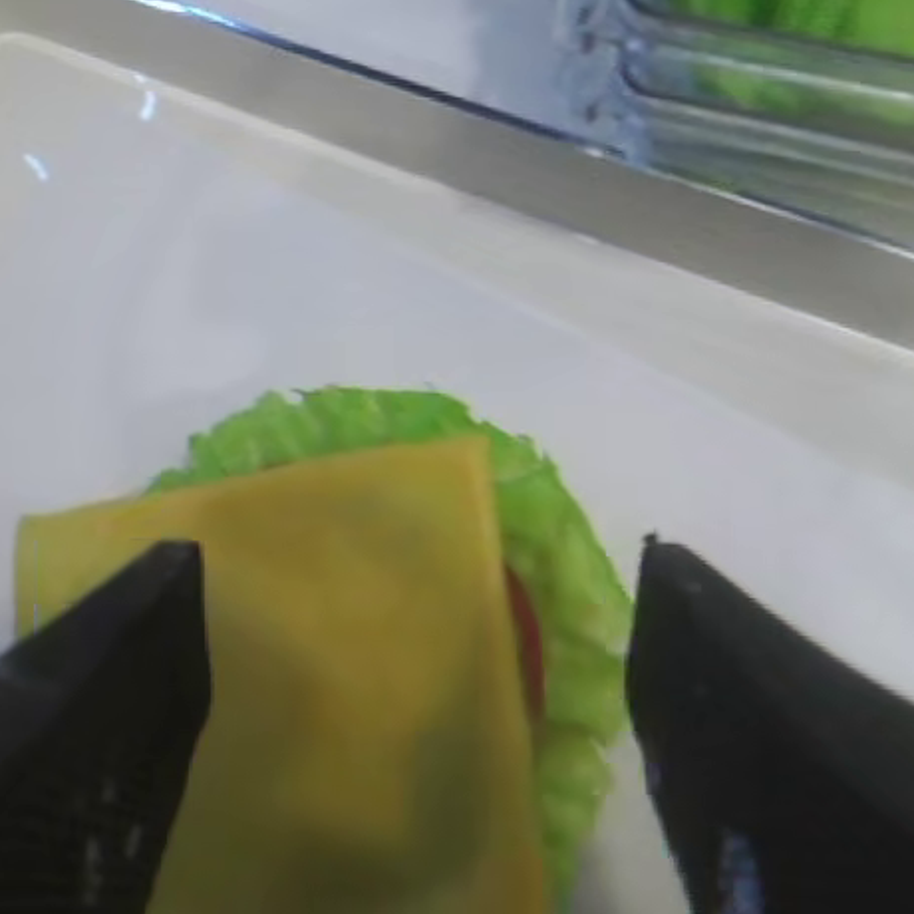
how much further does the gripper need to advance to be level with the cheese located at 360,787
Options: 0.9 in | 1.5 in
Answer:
0.9 in
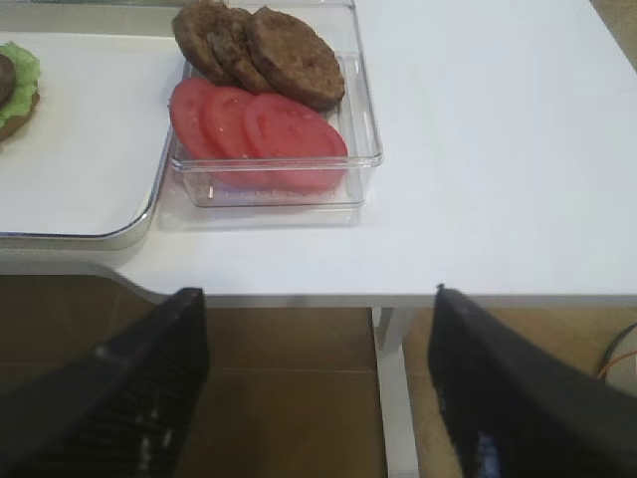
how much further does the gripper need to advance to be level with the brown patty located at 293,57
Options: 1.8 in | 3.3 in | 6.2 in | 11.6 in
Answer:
11.6 in
